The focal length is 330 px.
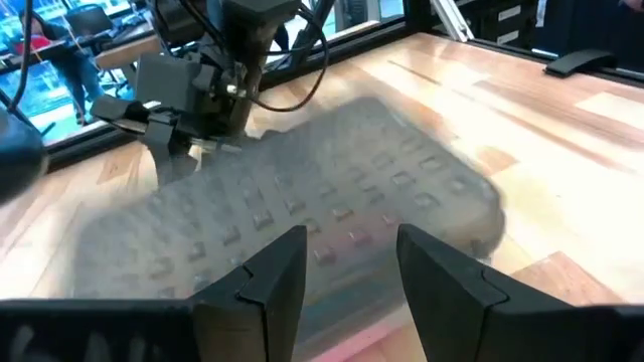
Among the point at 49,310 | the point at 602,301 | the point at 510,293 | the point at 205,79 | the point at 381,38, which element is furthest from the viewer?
the point at 381,38

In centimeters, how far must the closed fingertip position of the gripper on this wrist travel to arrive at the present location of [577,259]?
14.7

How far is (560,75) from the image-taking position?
329 mm

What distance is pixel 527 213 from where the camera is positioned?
0.21 meters

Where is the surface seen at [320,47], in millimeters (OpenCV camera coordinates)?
(-7, -234, 556)

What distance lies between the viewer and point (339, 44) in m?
0.57

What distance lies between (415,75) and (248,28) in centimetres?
25.7

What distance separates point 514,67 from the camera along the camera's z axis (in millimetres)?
369

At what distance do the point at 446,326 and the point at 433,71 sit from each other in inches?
15.81

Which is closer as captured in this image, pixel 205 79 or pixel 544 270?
pixel 544 270

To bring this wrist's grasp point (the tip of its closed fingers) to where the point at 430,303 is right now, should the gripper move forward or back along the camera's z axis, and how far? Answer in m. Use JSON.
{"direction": "back", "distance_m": 0.029}

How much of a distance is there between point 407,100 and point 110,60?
1503 millimetres

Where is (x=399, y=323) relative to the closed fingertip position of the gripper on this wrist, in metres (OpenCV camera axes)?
(0.030, 0.055, 0.064)

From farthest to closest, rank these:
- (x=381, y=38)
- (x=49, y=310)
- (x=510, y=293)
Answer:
(x=381, y=38) > (x=510, y=293) > (x=49, y=310)

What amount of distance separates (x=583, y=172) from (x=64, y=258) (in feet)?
1.43

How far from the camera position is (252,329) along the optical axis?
51 mm

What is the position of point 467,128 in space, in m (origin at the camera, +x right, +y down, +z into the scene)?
(0.132, -0.052, 0.301)

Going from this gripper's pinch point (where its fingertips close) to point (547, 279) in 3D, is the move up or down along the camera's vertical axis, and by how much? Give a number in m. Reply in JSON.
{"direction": "down", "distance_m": 0.031}

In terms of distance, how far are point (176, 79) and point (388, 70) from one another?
324mm

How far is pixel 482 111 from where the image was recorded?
1.040 feet

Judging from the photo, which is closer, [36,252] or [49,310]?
[49,310]

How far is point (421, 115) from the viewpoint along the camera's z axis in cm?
34.0

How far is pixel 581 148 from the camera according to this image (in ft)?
0.80

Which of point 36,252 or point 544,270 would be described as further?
point 36,252

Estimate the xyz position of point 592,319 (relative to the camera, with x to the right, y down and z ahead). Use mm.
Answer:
(32, 16, 38)

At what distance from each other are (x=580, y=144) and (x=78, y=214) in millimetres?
488

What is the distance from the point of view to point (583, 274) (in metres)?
0.17
